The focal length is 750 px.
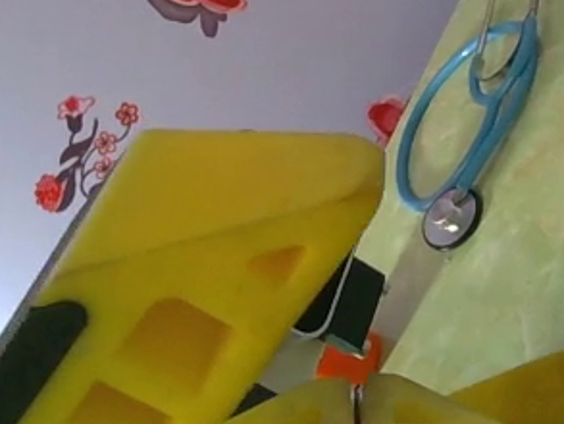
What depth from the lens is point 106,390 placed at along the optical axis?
8.8 cm

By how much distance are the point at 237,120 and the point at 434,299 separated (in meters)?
0.296

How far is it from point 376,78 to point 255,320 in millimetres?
668

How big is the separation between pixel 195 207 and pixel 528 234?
0.362 m

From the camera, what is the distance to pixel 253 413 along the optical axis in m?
0.084

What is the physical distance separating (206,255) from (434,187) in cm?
47.8

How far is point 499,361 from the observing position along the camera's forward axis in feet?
1.293

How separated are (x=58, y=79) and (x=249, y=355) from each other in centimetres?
61.4

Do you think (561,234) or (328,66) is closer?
(561,234)

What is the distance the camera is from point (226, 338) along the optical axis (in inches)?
3.49

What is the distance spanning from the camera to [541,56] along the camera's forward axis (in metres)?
0.486

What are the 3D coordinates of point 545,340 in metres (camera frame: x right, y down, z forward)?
(0.130, 0.063, 0.369)

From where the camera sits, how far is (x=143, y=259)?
0.083 meters

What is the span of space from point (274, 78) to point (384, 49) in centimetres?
11.7

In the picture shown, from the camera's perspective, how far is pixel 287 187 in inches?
3.37

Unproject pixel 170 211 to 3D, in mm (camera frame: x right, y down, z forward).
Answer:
(-13, 0, 87)

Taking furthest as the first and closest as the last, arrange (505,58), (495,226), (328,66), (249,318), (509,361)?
(328,66)
(505,58)
(495,226)
(509,361)
(249,318)

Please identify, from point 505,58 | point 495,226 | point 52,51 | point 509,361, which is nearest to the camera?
point 509,361

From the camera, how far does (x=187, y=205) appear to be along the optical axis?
0.087 m

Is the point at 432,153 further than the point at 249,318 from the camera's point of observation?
Yes

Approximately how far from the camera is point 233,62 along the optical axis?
27.32 inches

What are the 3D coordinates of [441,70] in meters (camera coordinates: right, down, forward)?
(0.133, -0.117, 0.607)

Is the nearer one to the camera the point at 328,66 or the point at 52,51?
the point at 52,51
